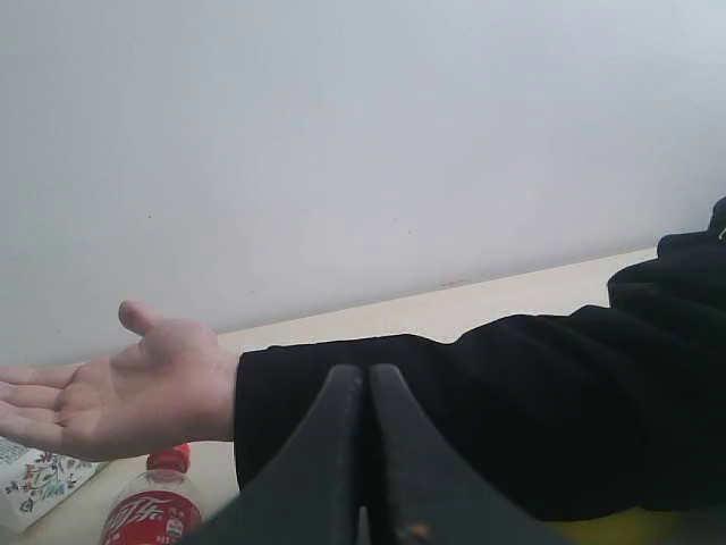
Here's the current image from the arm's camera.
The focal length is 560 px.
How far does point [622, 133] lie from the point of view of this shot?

26.3in

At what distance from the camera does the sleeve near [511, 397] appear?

10.8in

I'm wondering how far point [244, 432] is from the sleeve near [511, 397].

5.3in

